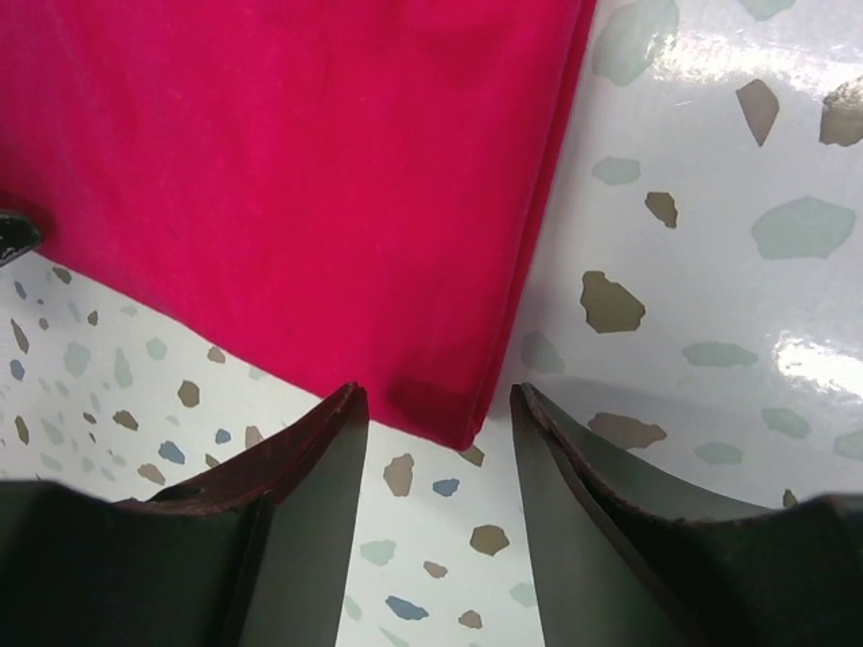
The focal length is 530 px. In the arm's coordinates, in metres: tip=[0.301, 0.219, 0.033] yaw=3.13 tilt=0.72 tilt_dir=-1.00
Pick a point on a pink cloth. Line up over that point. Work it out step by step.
Pink cloth: pixel (313, 178)
Where the gripper would land: (452, 382)
Error right in the picture ≈ -0.045 m
Error up in the picture ≈ 0.058 m
Picture right, in the arm's axes = (cos(yaw), sin(yaw)) = (cos(3.13), sin(3.13)) = (-1.000, 0.012)
Picture up, in the arm's axes = (-sin(yaw), cos(yaw)) = (-0.012, -1.000)
Move = error right · picture right + error up · picture up = -0.045 · (-1.000, 0.012) + 0.058 · (-0.012, -1.000) = (0.044, -0.059) m
Goal = tip + move = (0.301, 0.219) + (0.044, -0.059) = (0.345, 0.160) m
Distance to move = √(0.044² + (-0.059)²) = 0.074 m
Lined up before the move (within 0.02 m)? 0.074 ≥ 0.02, so no
